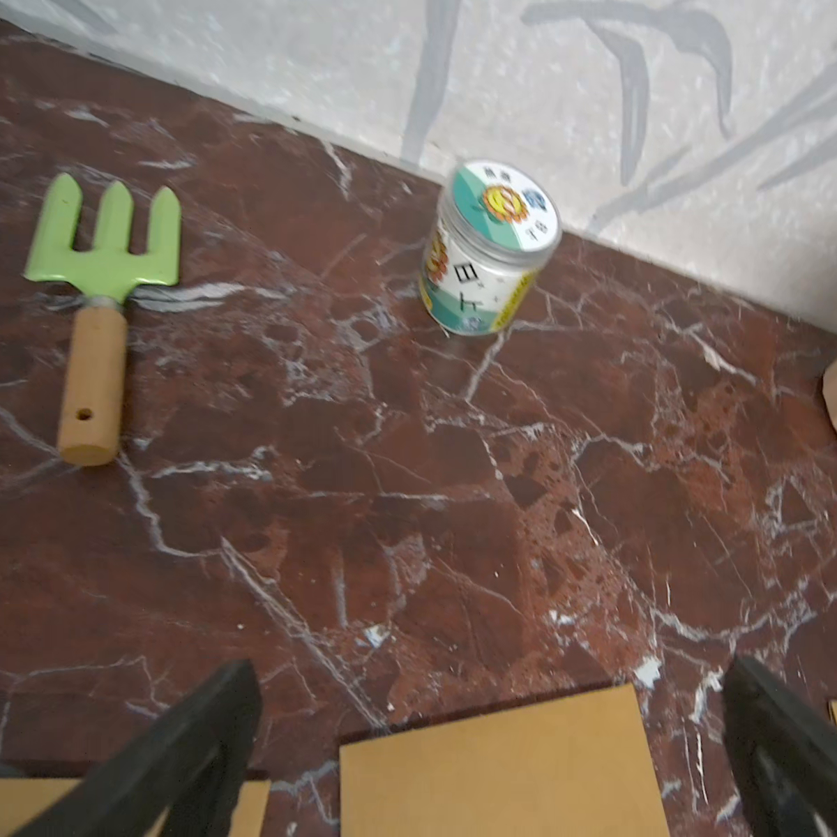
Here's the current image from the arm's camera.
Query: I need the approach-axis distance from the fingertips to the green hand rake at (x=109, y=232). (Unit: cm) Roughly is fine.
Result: 24 cm
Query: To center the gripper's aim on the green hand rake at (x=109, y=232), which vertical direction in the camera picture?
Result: up
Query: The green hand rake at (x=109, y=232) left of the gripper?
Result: yes
